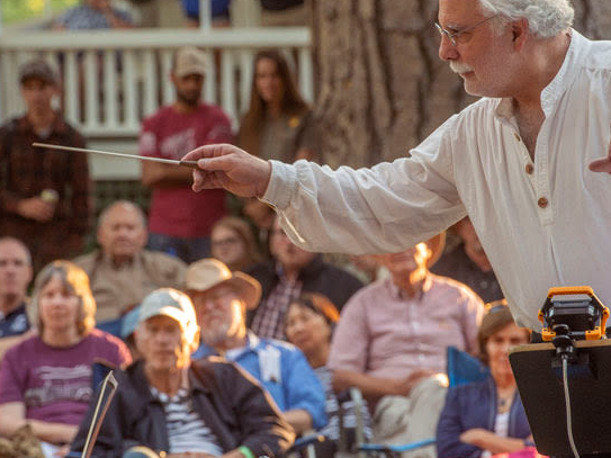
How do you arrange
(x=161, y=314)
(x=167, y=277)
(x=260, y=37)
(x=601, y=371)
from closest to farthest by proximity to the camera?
(x=601, y=371) → (x=161, y=314) → (x=167, y=277) → (x=260, y=37)

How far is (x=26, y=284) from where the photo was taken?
1664cm

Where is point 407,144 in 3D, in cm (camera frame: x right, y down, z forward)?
(47, -39, 1438)

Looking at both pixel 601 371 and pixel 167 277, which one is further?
pixel 167 277

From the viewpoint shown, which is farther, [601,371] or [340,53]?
[340,53]

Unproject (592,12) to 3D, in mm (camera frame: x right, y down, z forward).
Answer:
(1274, -959, 13904)

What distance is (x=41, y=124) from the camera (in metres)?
18.7

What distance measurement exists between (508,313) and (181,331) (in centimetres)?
135

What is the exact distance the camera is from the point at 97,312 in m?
17.2

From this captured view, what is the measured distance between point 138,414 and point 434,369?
2205 millimetres

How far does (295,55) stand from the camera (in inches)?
892

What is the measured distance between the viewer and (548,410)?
6.83 metres

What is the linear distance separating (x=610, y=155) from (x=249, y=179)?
149 cm

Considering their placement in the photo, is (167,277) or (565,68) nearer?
(565,68)

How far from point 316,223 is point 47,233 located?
1108cm

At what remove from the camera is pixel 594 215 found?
7.23 meters

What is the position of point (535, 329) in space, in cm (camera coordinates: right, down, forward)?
(55, 24, 754)

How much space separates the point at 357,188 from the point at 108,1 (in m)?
16.4

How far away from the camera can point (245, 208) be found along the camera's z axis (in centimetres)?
1897

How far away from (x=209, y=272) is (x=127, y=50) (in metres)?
7.90

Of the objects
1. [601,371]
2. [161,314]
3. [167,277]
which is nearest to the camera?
[601,371]

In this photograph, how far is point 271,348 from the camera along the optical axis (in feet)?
46.8

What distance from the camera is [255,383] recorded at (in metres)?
13.1
